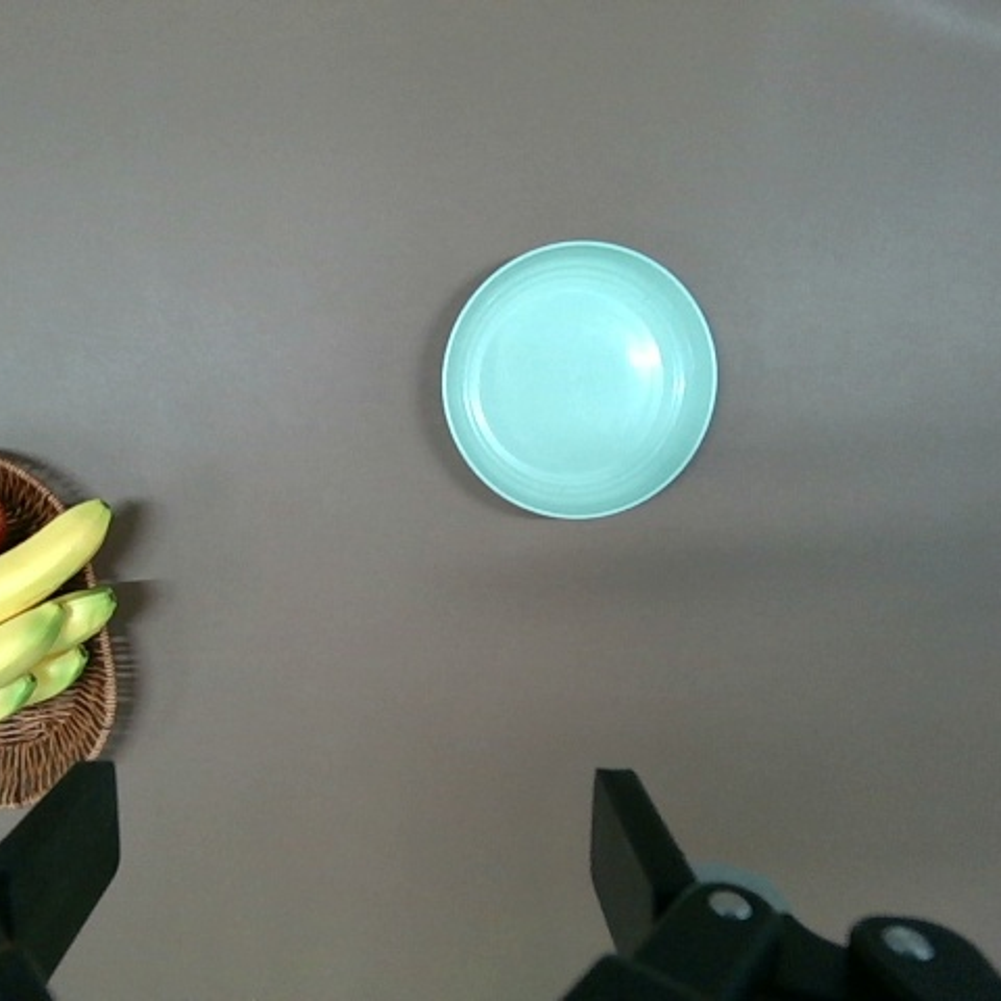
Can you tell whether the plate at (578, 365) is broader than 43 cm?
No
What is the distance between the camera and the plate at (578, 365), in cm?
About 59.9 cm
